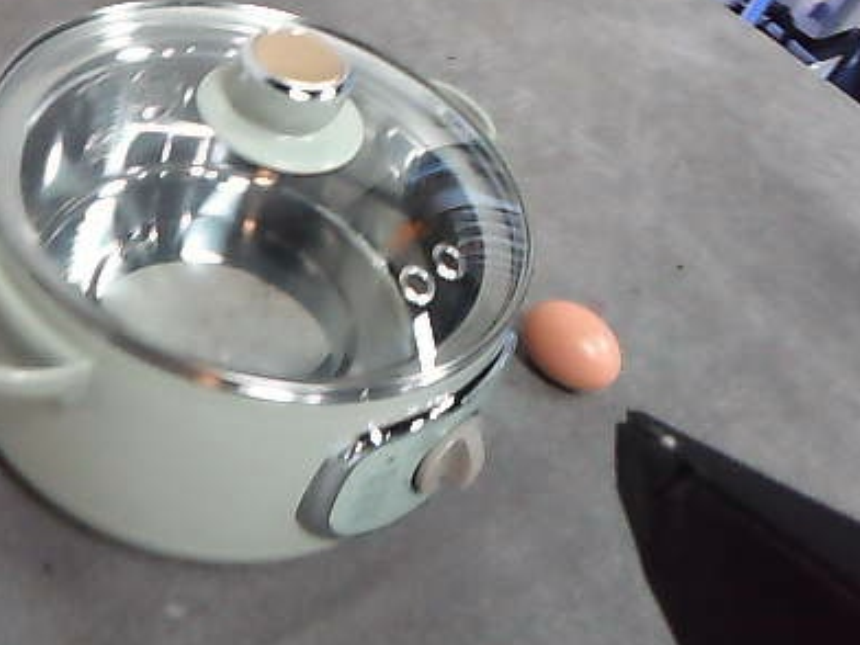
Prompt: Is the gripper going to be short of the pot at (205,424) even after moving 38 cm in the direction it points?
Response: No.

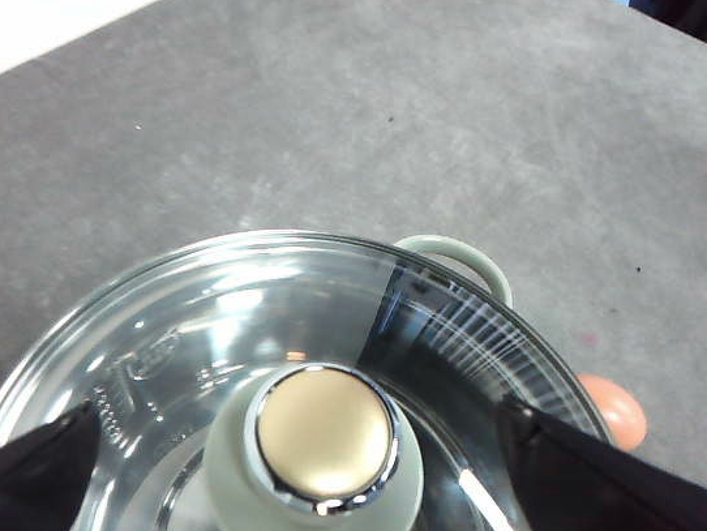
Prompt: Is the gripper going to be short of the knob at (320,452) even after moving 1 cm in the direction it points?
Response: Yes.

